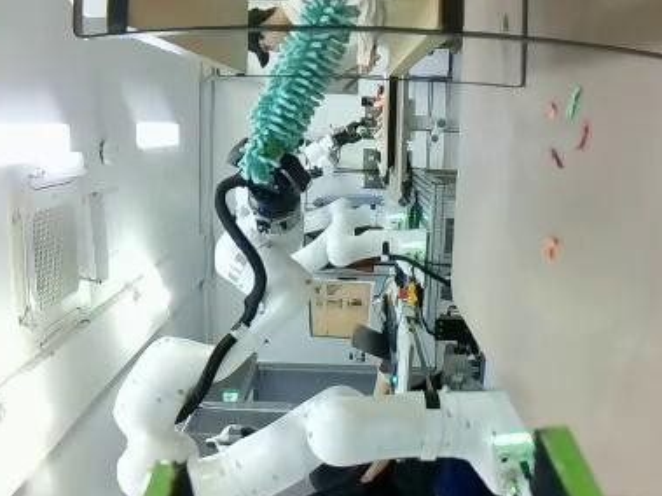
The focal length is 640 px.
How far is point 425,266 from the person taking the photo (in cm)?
235.9

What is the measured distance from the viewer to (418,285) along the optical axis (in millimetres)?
2402

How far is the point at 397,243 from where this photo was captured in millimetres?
2414

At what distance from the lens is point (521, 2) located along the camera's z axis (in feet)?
2.446

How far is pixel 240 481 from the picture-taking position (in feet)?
3.189

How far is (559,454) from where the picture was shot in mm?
126

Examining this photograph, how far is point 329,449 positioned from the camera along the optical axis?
95.6 cm

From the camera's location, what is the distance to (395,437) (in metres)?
0.974
